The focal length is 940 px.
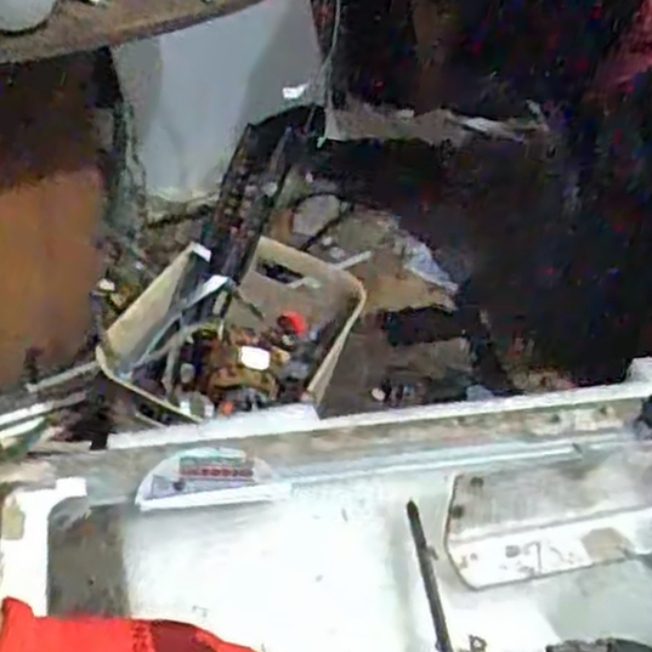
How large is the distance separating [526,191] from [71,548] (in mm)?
1073

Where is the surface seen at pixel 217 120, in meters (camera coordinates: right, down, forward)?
(-0.164, -0.313, 1.414)

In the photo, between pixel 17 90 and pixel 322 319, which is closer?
pixel 17 90

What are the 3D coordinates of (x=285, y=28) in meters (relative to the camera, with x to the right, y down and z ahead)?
(-0.052, -0.387, 1.207)

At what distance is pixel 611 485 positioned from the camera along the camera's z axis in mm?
553

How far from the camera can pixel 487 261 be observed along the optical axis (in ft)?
4.718

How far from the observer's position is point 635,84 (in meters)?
1.220

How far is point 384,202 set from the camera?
1459 mm

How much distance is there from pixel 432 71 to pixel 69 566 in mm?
1031

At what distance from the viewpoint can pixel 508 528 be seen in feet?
1.734

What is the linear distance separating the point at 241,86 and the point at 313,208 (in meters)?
0.224

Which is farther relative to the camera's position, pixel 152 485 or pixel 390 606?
pixel 152 485

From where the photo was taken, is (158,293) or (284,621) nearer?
(284,621)

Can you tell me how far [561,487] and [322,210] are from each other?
967mm

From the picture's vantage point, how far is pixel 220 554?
0.513 m

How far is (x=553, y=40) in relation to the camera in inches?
50.01

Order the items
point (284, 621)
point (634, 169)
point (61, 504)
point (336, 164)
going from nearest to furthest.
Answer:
point (284, 621) < point (61, 504) < point (634, 169) < point (336, 164)

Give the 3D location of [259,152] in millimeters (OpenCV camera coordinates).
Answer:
(-98, -254, 1362)

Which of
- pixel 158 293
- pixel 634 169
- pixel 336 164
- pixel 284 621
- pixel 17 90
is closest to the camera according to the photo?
pixel 284 621

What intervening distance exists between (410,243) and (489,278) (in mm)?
133

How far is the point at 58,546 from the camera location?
1.649ft

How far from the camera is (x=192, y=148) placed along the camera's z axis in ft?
4.852

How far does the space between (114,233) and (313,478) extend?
2.445ft
